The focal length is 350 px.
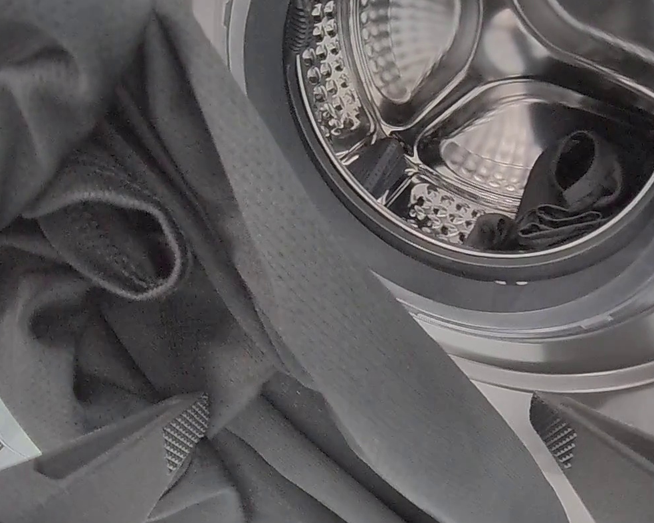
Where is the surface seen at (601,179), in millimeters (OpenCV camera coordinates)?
(210, -59, 211)

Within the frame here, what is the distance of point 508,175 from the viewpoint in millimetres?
464

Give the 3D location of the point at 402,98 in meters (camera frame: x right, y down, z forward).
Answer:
(0.114, -0.251, 0.486)

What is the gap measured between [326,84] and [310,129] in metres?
0.192

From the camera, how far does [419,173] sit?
54.7cm

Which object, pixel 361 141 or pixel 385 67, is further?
pixel 361 141

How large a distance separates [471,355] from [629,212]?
18.8 centimetres

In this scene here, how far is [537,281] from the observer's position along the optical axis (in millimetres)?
257

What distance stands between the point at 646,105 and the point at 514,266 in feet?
0.884

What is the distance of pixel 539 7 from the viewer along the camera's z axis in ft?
0.890

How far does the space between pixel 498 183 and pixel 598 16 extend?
27.4 cm

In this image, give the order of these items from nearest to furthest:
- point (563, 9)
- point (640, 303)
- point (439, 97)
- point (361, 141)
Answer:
point (640, 303) < point (563, 9) < point (439, 97) < point (361, 141)

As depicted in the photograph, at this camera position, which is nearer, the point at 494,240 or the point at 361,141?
the point at 494,240

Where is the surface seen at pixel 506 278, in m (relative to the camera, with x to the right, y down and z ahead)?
(0.158, 0.017, 0.284)

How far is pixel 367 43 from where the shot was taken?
458 mm

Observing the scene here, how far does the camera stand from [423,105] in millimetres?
467

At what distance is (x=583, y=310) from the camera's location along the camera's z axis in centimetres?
18.5

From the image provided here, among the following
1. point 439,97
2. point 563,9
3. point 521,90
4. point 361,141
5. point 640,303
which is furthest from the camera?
point 361,141

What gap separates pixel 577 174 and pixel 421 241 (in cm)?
16.0

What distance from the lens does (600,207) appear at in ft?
0.731

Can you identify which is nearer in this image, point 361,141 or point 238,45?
point 238,45

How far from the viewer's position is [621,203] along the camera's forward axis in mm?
207

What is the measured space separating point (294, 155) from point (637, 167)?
292mm
